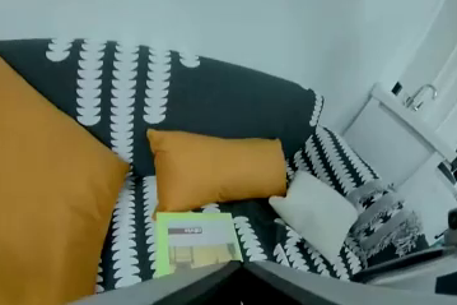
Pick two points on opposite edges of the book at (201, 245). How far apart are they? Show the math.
True size: about 16.4 cm
Edges: (155, 245), (238, 245)
Size in pixels = 238 - 155 = 83 px
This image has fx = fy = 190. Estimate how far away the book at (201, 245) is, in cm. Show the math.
Depth = focal length * true size / size in pixels = 190 * 16.4 / 83 = 37.5 cm
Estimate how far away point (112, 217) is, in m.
0.35
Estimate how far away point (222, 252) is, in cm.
36.2
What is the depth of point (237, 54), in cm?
45.4
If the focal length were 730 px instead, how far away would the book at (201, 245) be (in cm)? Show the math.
Depth = focal length * true size / size in pixels = 730 * 16.4 / 83 = 144.2 cm
